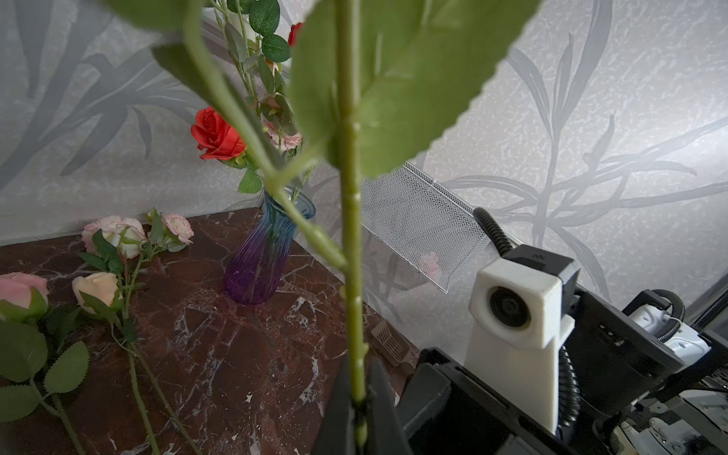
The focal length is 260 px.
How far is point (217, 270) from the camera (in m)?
0.541
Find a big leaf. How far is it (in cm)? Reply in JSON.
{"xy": [66, 373], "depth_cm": 28.8}
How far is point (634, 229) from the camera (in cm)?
55.6
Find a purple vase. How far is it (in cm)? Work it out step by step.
Position in the image: (254, 270)
Opposite edges: (244, 243), (285, 263)
Size in the image = sqrt((285 - 244)^2 + (263 - 243)^2) = 46 px
True size: about 8.7 cm
Depth = focal length * true size / size in the image = 260 * 8.7 / 46 = 49.2 cm
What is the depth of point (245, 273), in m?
0.495
